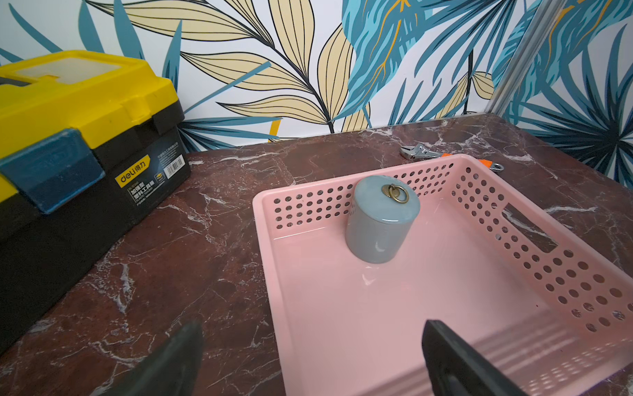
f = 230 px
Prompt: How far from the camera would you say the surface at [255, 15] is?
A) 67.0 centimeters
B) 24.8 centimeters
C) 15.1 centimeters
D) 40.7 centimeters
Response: D

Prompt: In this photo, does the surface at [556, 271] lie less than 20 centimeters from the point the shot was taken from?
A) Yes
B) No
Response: B

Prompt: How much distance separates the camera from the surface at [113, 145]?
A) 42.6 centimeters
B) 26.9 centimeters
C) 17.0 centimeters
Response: B

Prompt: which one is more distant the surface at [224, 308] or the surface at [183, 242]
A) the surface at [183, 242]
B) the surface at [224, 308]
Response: A

